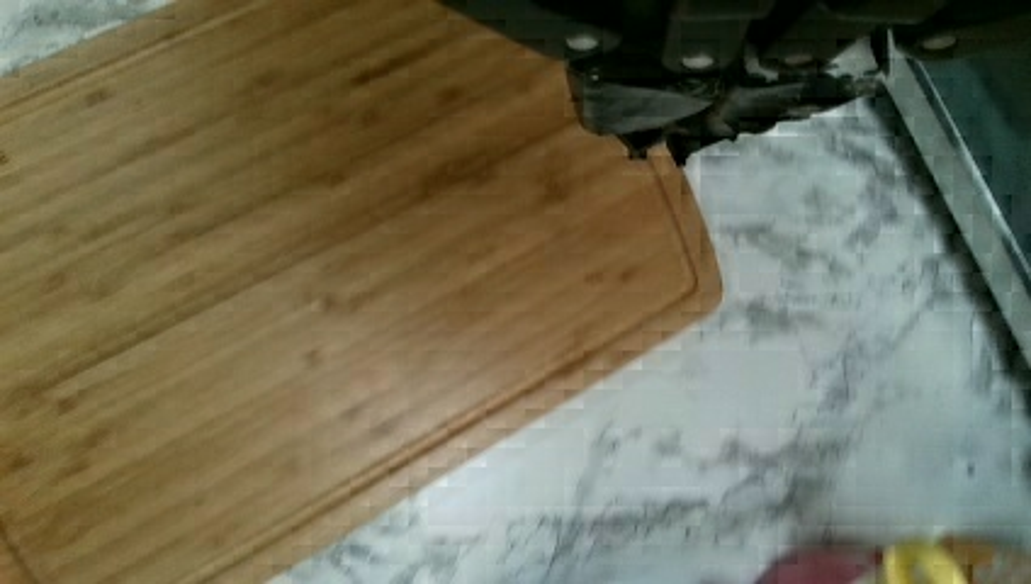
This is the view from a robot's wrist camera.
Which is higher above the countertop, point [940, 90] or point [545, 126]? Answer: point [940, 90]
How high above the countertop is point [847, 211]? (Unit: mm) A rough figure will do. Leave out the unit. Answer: 0
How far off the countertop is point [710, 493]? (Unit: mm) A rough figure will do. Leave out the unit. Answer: 0
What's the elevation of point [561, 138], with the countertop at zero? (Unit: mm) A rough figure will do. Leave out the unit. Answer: 15
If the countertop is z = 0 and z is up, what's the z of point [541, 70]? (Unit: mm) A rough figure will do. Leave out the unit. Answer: 15
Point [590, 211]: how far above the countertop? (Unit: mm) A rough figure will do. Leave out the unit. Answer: 15
